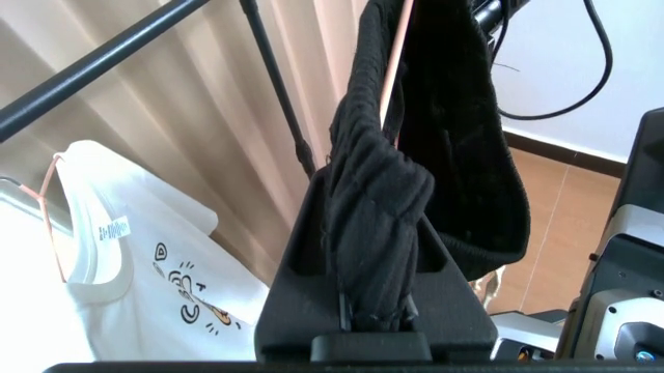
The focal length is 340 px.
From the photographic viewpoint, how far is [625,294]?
40.7 cm

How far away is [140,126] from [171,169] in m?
0.123

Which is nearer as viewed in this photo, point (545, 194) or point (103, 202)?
point (103, 202)

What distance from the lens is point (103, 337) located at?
12.73 inches

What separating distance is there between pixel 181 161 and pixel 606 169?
64.94 inches

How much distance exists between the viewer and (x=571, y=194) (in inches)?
56.76

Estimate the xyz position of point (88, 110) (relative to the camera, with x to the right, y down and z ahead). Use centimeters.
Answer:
(-36.8, -11.8, 51.8)

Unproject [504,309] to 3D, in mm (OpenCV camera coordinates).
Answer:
(651, 451, 1229)

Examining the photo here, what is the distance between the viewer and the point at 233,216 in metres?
0.992

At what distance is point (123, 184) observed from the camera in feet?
1.767

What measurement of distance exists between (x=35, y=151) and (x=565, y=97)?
1.595 metres

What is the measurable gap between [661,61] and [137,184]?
1.492 meters

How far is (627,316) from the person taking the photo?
15.15 inches

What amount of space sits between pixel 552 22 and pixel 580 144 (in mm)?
559

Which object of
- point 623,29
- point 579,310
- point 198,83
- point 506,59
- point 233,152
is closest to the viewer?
point 579,310

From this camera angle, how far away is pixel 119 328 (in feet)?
1.160

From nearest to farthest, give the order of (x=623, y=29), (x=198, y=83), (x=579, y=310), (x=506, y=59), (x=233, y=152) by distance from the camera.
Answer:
(x=579, y=310)
(x=198, y=83)
(x=233, y=152)
(x=623, y=29)
(x=506, y=59)

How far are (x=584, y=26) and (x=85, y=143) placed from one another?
55.61 inches

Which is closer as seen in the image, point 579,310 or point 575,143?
point 579,310

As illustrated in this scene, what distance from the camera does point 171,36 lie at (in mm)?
582

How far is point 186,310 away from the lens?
0.513 meters

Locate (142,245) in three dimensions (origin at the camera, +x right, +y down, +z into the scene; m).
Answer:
(-0.295, 0.093, 0.537)
